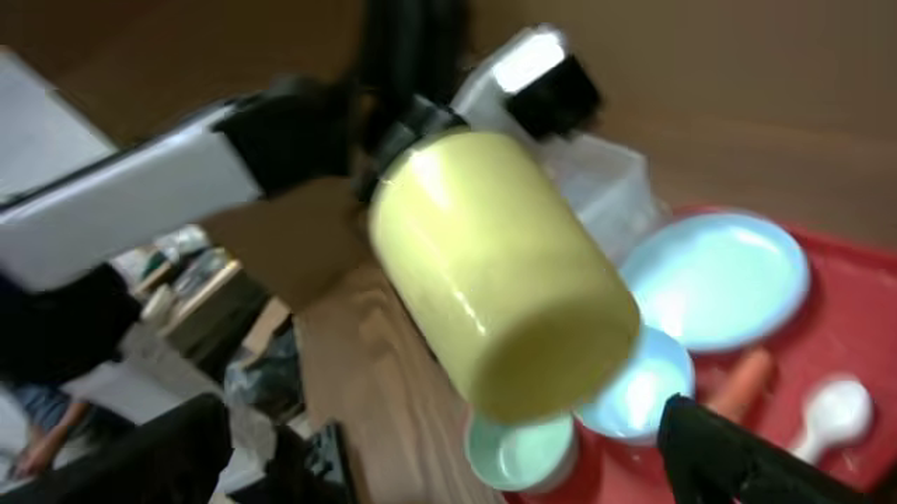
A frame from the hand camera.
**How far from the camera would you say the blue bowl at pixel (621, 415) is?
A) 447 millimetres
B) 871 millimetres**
A) 447 millimetres

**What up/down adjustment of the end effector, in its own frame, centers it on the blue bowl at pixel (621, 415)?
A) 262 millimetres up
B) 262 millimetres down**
B) 262 millimetres down

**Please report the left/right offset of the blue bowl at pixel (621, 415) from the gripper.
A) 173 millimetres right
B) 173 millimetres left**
A) 173 millimetres right

